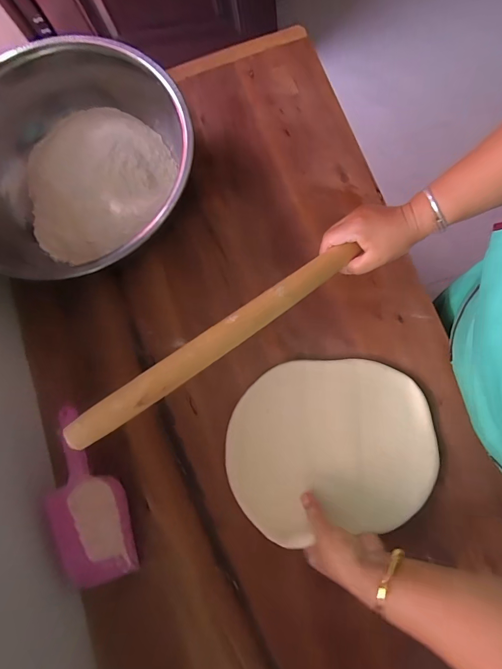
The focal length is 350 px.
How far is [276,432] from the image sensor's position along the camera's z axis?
476mm

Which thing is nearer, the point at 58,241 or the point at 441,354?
the point at 441,354

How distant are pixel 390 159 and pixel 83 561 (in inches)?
66.86

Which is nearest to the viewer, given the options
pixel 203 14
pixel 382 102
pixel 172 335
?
pixel 172 335

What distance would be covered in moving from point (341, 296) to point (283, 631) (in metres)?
0.467

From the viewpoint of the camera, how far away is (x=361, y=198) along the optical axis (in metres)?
0.538

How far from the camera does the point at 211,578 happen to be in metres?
0.488

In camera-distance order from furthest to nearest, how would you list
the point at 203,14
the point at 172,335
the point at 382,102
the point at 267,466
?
the point at 382,102, the point at 203,14, the point at 172,335, the point at 267,466

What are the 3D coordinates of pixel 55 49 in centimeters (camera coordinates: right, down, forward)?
(-26.6, -39.8, 52.4)

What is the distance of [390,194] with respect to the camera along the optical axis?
153.1 centimetres

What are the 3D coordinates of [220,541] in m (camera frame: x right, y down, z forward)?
(-0.037, 0.286, 0.482)

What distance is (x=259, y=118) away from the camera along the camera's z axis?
1.945 feet

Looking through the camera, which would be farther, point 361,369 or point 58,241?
point 58,241

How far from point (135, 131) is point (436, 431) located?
64.9 centimetres

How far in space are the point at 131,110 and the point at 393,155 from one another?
1.294 m

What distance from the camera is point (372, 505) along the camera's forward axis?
1.407 ft

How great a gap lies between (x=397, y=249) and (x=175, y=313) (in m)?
0.334

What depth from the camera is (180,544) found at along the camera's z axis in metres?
0.492

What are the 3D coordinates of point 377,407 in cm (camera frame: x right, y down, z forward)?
(18.1, 10.3, 46.5)

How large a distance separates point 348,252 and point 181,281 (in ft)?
0.852

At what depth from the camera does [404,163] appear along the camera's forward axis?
147.5 centimetres

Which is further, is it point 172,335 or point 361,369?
point 172,335

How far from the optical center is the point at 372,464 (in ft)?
1.472
